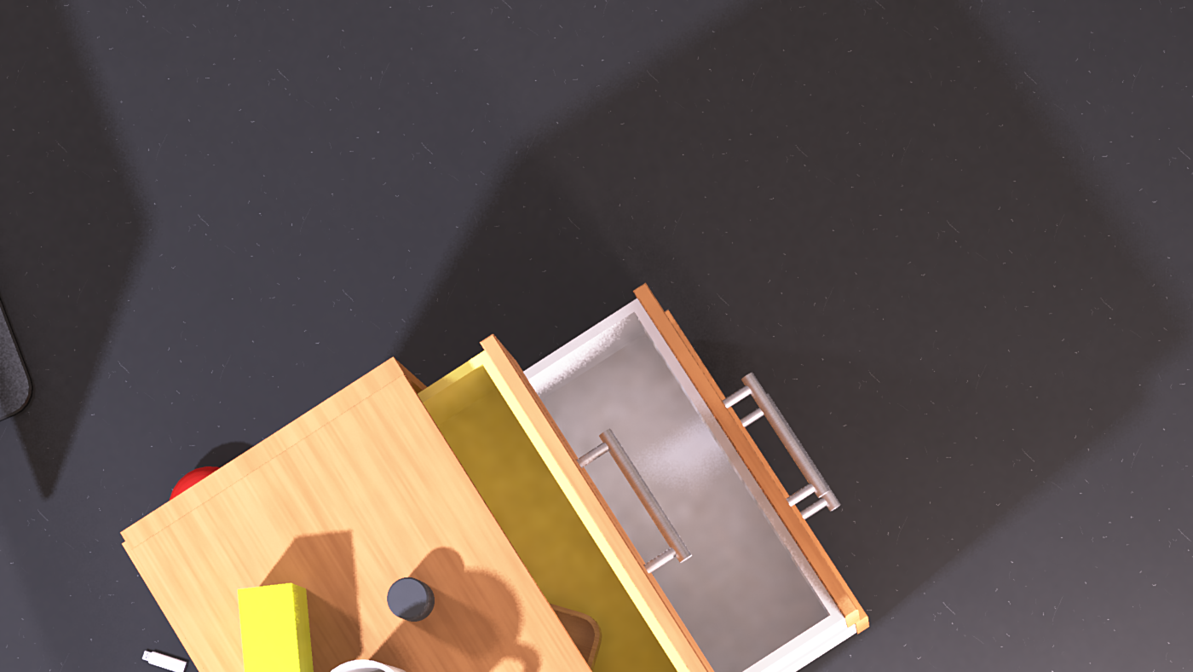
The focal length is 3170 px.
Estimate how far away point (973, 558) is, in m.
2.85
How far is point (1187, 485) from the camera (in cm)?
283.8
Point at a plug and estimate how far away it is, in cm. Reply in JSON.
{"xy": [164, 661], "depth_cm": 289.2}
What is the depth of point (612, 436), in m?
2.45
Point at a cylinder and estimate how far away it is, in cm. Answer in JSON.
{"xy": [411, 599], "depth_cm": 232.4}
